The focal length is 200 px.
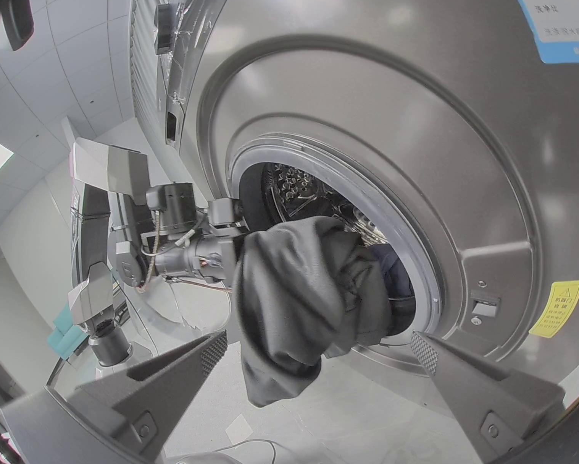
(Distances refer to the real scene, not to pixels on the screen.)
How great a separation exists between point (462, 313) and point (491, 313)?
0.078 ft

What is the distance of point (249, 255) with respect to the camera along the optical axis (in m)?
0.18

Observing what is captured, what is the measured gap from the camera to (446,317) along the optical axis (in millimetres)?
123

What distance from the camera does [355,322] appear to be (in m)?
0.23

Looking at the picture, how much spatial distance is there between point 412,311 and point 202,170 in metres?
0.40

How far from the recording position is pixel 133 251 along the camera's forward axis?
0.23 m

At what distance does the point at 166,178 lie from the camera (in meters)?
3.32

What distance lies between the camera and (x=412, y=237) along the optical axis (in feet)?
0.36

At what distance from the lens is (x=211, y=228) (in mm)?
235

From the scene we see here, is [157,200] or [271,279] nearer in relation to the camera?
[271,279]

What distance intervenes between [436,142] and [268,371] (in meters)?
0.21

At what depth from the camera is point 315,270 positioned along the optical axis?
0.578 feet

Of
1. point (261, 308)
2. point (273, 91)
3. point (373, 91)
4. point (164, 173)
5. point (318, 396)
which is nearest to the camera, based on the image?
point (373, 91)

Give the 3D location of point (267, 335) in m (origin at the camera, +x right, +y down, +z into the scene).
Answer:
(-0.021, 0.088, 0.159)

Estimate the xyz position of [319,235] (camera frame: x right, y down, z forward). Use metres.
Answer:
(0.028, 0.003, 0.189)

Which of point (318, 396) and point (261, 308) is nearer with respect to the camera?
point (261, 308)
